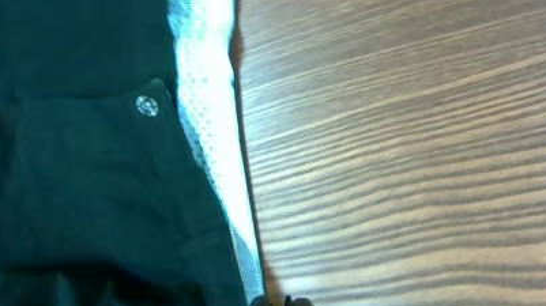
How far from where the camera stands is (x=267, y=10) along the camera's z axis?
0.936 feet

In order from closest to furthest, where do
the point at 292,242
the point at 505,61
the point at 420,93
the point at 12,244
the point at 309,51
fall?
the point at 505,61 → the point at 420,93 → the point at 309,51 → the point at 292,242 → the point at 12,244

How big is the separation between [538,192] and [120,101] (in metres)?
0.283

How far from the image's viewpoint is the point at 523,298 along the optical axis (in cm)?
26.4

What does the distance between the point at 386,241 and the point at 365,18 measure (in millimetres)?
143

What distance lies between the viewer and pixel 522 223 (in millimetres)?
254

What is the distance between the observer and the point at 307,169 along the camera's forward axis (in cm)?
30.0

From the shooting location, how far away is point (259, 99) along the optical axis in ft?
0.992

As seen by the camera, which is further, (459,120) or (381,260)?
(381,260)

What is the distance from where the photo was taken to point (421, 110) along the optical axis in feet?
0.859

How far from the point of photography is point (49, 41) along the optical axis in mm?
337

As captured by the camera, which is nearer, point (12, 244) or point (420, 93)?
point (420, 93)

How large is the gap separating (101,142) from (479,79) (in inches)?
10.47

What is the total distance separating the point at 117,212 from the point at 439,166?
0.238 meters

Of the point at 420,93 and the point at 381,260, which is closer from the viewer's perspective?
the point at 420,93

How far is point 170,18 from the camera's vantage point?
0.303 m

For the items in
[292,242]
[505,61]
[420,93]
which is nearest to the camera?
[505,61]

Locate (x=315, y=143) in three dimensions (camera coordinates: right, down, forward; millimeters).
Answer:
(28, -6, 294)

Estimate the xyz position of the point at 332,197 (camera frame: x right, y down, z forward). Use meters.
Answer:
(0.041, 0.030, 0.298)

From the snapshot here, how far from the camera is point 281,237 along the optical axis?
1.052ft

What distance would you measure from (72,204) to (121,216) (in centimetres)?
4.5

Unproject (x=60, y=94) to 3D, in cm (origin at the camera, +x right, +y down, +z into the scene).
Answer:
(-16.2, -4.5, 34.3)
